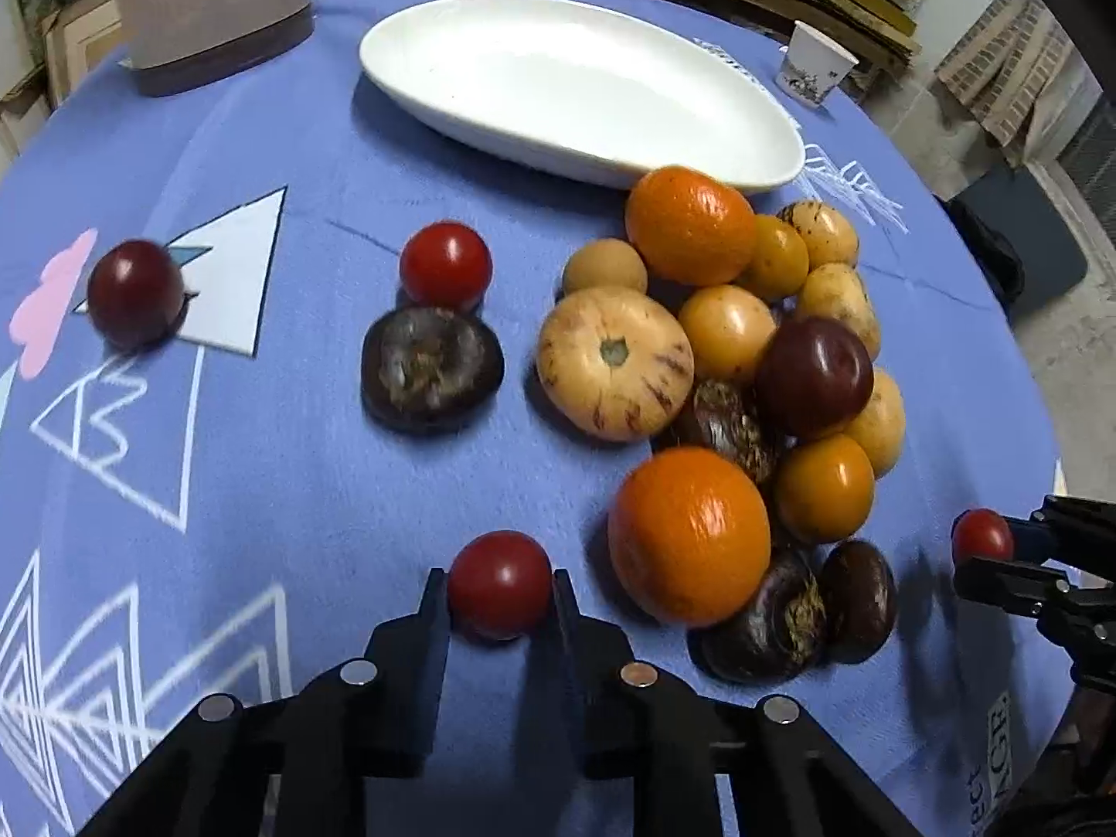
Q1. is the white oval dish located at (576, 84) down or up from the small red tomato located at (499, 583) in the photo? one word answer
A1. up

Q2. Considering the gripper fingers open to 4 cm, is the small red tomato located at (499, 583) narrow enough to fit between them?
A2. yes

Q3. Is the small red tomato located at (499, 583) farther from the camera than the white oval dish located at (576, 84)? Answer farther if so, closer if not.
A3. closer

